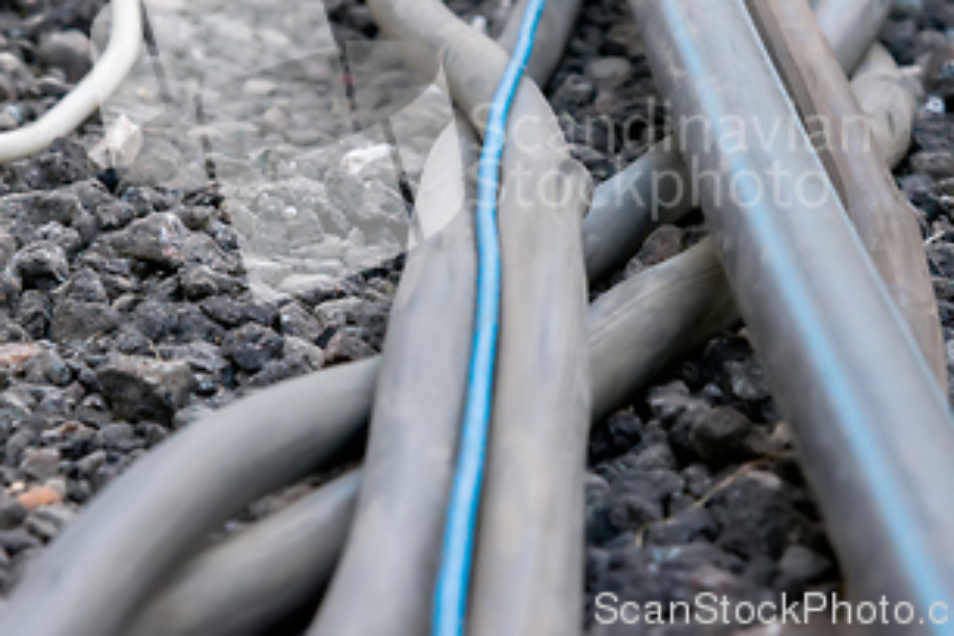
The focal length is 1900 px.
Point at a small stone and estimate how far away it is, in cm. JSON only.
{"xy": [144, 388], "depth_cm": 52.1}
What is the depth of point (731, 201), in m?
0.517
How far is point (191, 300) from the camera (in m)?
0.564
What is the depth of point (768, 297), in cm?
49.2
